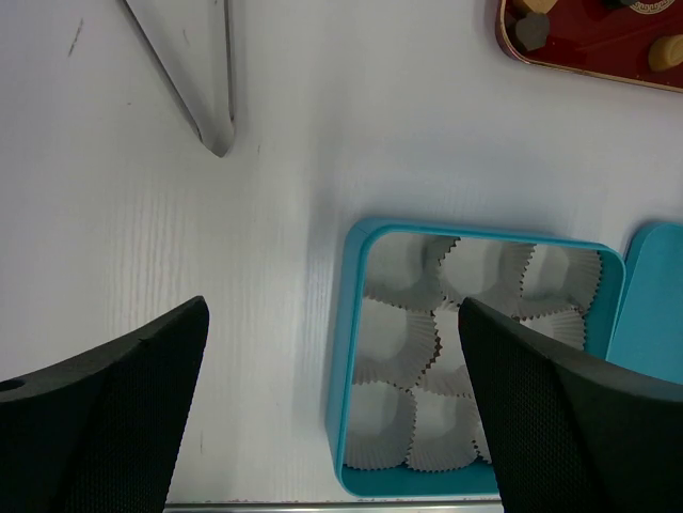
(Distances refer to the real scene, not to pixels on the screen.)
the spot at (62, 102)–the spot at (118, 99) distance ... 34 millimeters
lens-to-spot at (118, 330) distance ... 289 millimeters
the spot at (315, 296) z-depth ... 307 millimeters
the spot at (168, 232) depth value ... 283 millimeters
the spot at (62, 102) distance from lens ... 259 millimeters
nearer of the spot at (648, 297) and the spot at (118, 99) ... the spot at (118, 99)
sensor-to-spot at (174, 81) distance ... 267 millimeters
Distance (the spot at (315, 296), the spot at (168, 232)) ... 111 millimeters
